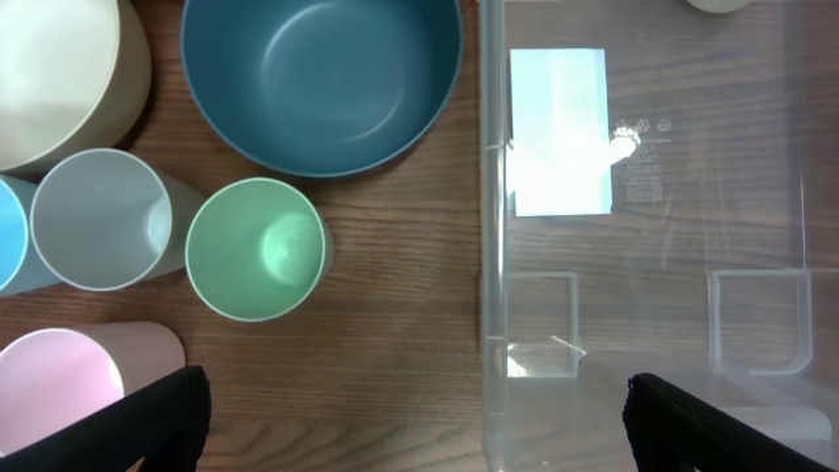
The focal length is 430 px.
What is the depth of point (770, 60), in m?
0.317
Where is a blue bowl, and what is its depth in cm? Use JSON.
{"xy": [321, 76], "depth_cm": 31.4}
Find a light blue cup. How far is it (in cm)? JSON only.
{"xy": [28, 275], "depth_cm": 23.5}
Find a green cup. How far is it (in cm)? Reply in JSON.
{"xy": [260, 244], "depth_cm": 30.5}
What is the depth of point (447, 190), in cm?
31.5
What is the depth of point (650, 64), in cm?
31.5
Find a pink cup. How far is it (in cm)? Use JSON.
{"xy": [71, 369], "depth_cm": 27.1}
